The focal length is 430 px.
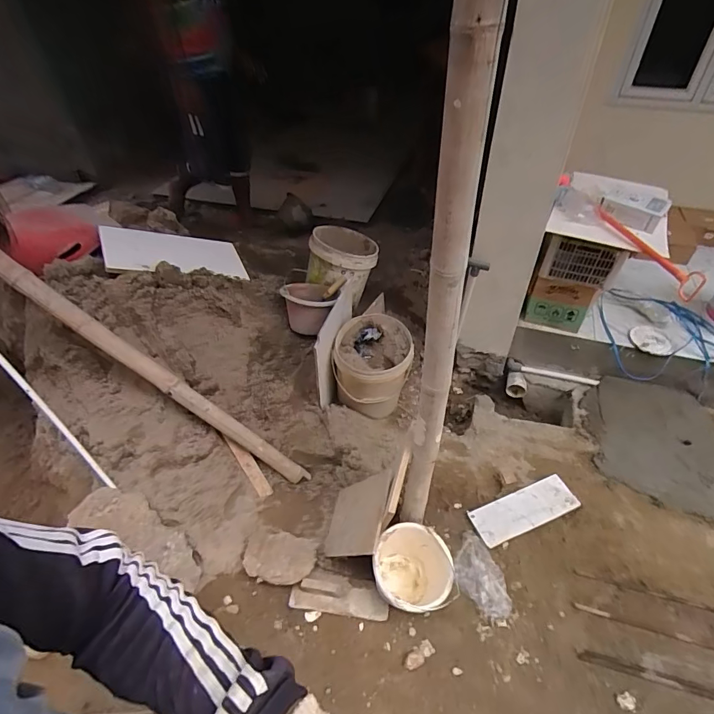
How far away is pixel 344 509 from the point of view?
4.872 ft

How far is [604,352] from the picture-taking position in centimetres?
201.8

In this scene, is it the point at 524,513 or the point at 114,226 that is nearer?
the point at 524,513

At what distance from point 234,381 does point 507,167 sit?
1.274 metres

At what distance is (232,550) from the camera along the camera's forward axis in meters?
1.521

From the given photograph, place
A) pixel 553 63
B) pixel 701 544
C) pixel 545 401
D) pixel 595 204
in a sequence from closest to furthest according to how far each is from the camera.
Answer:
pixel 553 63 < pixel 701 544 < pixel 595 204 < pixel 545 401

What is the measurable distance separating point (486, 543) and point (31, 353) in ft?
6.520

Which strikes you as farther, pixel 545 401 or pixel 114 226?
pixel 545 401

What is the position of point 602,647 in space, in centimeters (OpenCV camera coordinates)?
(76.1, 90.2, 129.0)

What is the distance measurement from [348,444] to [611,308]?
1547 millimetres

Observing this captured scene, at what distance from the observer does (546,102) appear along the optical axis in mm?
1254

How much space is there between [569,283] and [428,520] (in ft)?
3.876

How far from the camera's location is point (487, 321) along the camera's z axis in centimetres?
207.0

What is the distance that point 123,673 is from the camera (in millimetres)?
335

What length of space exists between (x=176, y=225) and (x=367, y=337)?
1041mm

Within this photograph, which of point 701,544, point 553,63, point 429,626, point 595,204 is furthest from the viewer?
point 595,204

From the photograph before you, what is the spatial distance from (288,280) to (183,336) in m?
0.614

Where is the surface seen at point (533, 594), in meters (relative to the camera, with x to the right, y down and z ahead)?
(0.593, 0.799, 1.409)

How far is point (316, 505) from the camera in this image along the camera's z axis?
5.354ft

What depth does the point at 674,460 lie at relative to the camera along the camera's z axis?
172.5cm

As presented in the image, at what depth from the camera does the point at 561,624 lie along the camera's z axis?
134.6cm

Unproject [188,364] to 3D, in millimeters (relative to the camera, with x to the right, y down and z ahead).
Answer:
(-613, 30, 1598)
